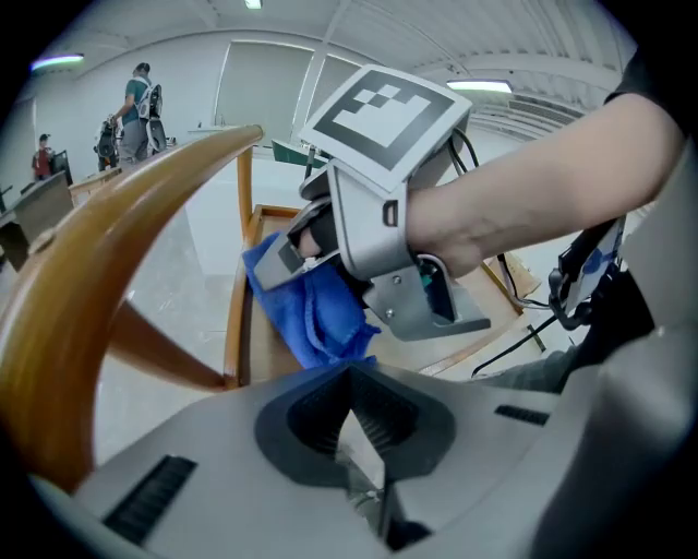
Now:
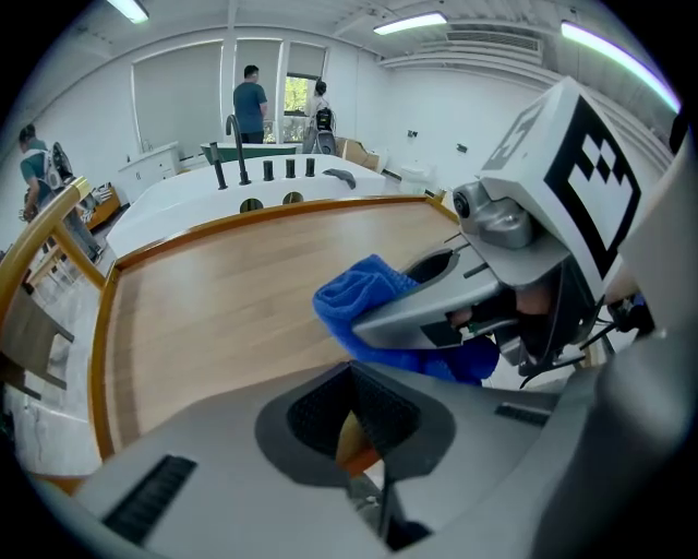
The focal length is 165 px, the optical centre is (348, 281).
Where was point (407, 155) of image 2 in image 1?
hidden
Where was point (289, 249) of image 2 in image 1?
hidden
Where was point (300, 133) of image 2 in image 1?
hidden
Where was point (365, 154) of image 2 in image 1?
hidden
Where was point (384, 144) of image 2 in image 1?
hidden
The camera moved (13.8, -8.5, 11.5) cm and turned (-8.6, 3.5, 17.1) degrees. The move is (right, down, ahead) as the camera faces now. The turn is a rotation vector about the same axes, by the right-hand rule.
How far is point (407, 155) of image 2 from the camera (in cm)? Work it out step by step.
Match in image 1: hidden, so can't triangulate
Depth ≈ 285.3 cm
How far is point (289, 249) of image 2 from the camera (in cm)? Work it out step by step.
Match in image 1: hidden, so can't triangulate
Depth ≈ 19.6 cm
